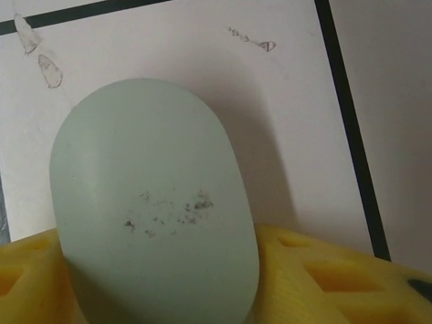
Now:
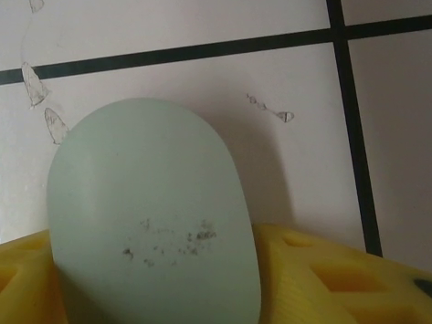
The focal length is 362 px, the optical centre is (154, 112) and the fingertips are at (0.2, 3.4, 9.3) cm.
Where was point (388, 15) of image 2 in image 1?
out of view
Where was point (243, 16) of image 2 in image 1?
out of view
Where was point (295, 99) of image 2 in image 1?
[275, 29]
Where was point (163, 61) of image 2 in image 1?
[147, 3]
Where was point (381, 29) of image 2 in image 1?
out of view
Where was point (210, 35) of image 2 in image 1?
out of view
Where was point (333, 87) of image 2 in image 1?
[312, 17]
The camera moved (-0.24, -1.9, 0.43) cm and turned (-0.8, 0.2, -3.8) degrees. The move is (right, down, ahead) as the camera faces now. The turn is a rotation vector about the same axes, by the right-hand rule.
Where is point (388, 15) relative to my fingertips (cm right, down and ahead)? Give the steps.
Match in image 1: out of view, so can't triangulate
Depth by eye ≈ 9.7 cm
Right of the camera = (x - centre x) · depth / focal length = (388 - 154) · 9.7 / 362 = 6.3 cm
Down from the camera = (y - centre y) · depth / focal length = (15 - 112) · 9.7 / 362 = -2.6 cm
From the fingertips = (right, down, depth) - fingertips = (6.3, -2.6, 9.7) - (0.2, 3.4, 9.3) = (6.1, -6.0, 0.4) cm
Would the fingertips close on that exact spot? no
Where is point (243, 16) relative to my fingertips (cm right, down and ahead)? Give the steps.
Match in image 1: out of view, so can't triangulate
Depth by eye ≈ 9.8 cm
Right of the camera = (x - centre x) · depth / focal length = (243 - 154) · 9.8 / 362 = 2.4 cm
Down from the camera = (y - centre y) · depth / focal length = (16 - 112) · 9.8 / 362 = -2.6 cm
From the fingertips = (right, down, depth) - fingertips = (2.4, -2.6, 9.8) - (0.2, 3.4, 9.3) = (2.2, -6.0, 0.5) cm
Would the fingertips close on that exact spot? no
